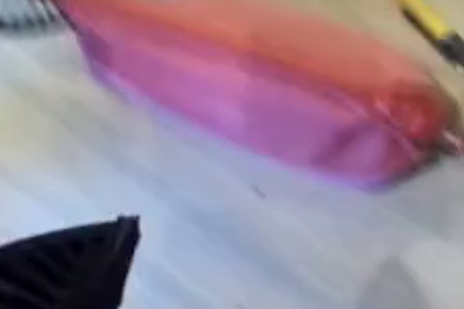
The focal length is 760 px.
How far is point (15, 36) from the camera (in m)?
0.515
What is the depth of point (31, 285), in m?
0.153
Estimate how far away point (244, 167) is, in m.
0.452
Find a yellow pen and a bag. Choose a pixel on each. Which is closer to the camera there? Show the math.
Yellow pen: at (421, 15), depth ~ 42.1 cm
Bag: at (293, 85), depth ~ 36.4 cm
Compare the depths: 36.4 < 42.1
Closer: bag
